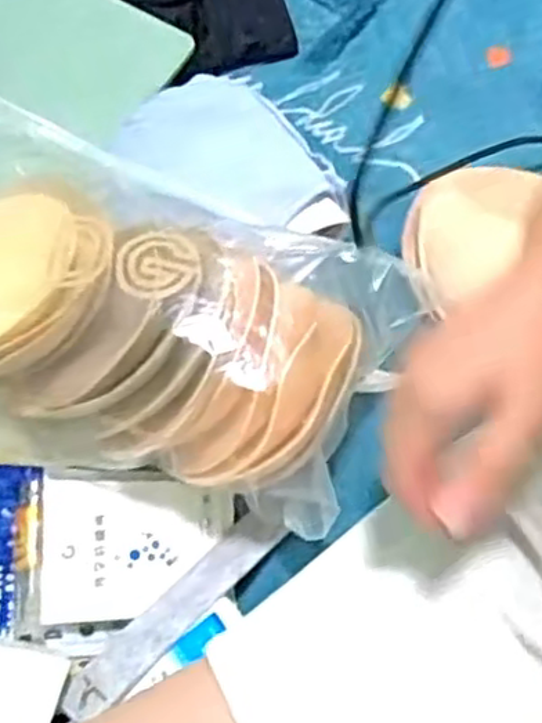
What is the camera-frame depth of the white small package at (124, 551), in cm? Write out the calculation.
Opposite edges: (42, 524), (232, 524)
Physical size across the view ≈ 10.7 cm
Size in the image = 232 - 42 = 190 px
Focal length ≈ 860 px
Distance = focal length * physical size / size in the image = 860 * 10.7 / 190 = 48.4 cm
